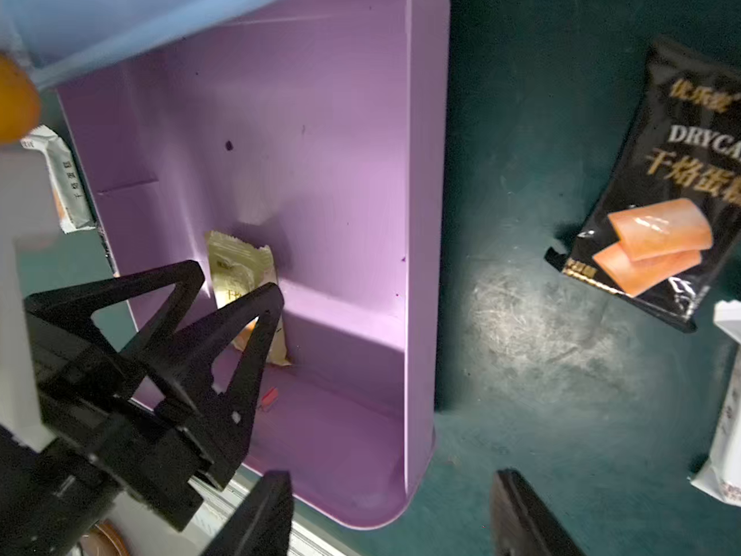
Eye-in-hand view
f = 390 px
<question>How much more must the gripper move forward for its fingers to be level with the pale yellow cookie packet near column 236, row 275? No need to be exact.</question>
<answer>Still 6 in.</answer>
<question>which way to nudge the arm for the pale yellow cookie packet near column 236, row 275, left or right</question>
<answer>From what I can see, left.</answer>
